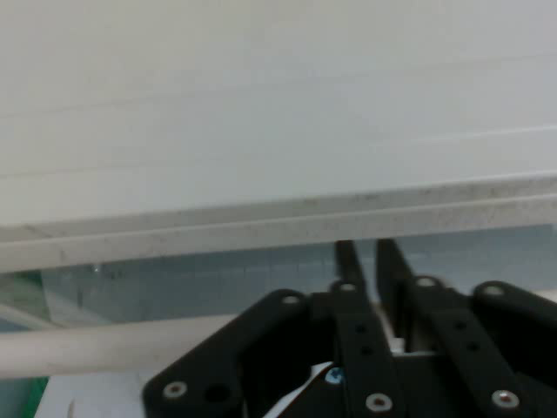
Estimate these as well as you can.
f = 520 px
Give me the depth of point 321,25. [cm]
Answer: 24
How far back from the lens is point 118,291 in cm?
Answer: 48
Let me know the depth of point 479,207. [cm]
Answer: 22
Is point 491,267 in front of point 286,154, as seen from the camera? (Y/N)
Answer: N
